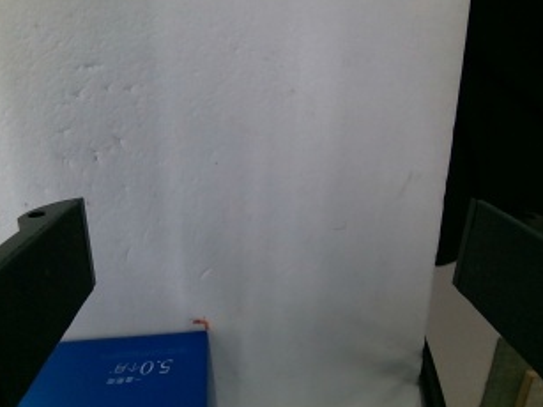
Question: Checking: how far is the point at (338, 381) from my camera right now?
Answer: In camera coordinates, the point at (338, 381) has a depth of 10.4 inches.

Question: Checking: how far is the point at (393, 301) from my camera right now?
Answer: In camera coordinates, the point at (393, 301) has a depth of 9.8 inches.

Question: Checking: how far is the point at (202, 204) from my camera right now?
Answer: In camera coordinates, the point at (202, 204) has a depth of 8.2 inches.

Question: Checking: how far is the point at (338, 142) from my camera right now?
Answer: In camera coordinates, the point at (338, 142) has a depth of 8.3 inches.

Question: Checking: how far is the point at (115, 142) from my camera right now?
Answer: In camera coordinates, the point at (115, 142) has a depth of 7.5 inches.

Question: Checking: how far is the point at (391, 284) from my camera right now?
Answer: In camera coordinates, the point at (391, 284) has a depth of 9.6 inches.

